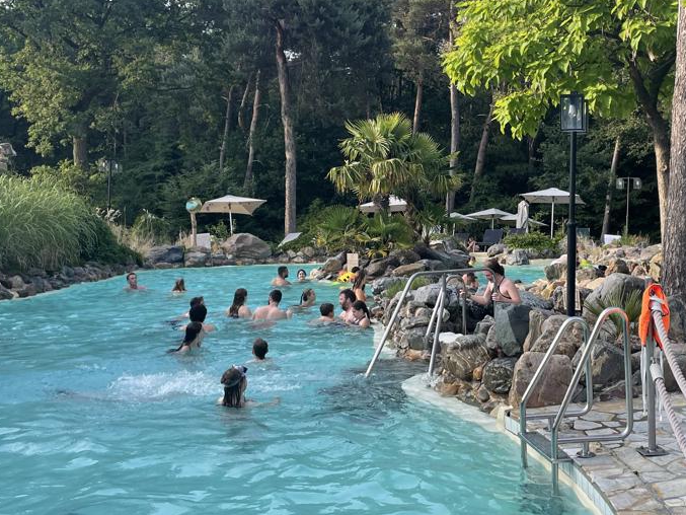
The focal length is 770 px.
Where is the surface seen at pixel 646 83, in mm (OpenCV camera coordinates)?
(5074, -2911, 12406)

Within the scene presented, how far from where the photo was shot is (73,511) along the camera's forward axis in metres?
6.26

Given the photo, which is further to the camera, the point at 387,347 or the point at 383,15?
the point at 383,15

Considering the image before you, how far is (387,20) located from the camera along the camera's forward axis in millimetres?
36470

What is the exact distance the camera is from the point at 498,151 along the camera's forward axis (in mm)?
38132

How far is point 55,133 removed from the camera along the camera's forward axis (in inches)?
1435

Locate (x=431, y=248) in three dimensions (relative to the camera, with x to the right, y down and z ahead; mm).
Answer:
(2542, -247, 21979)

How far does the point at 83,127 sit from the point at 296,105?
9.52 m

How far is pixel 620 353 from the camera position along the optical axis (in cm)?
728

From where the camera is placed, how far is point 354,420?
823 centimetres

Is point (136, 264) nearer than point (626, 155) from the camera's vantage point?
Yes

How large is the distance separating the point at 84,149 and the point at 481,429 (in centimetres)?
3312

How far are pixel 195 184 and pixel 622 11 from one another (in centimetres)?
2762

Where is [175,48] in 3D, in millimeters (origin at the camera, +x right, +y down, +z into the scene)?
(-8300, -10554, 40304)

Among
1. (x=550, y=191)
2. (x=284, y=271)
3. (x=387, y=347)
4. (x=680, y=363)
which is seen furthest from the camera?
(x=550, y=191)

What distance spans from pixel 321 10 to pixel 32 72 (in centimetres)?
1290

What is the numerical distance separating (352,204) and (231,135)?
25.2ft

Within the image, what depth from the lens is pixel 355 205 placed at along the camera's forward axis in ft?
120

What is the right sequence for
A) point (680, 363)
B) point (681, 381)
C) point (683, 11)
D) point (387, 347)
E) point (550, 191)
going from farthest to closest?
point (550, 191) > point (387, 347) > point (683, 11) > point (680, 363) > point (681, 381)

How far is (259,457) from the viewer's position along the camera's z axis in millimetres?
7301

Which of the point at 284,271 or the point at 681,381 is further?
the point at 284,271

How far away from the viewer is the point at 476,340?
9.17 metres

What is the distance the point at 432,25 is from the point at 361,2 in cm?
399
